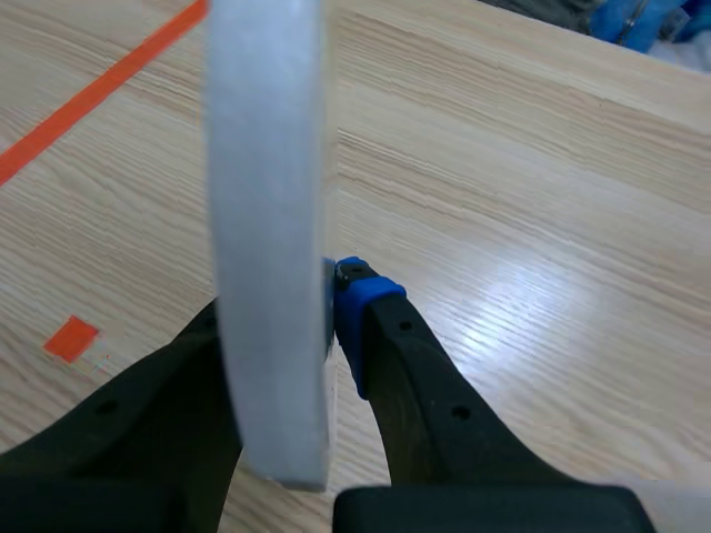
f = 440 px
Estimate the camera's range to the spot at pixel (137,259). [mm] The spot at pixel (137,259) is at a depth of 244 millimeters.
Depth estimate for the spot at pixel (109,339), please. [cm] In this image, the depth of the spot at pixel (109,339) is roughly 22.0 centimeters.
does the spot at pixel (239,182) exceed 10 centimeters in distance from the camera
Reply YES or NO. NO
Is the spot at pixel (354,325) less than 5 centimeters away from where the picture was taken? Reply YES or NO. NO
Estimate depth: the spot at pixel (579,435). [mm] The spot at pixel (579,435) lies at roughly 213 millimeters from the camera.
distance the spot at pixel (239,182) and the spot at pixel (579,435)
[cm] The estimated distance from the spot at pixel (579,435) to the spot at pixel (239,182) is 21.9 centimeters.
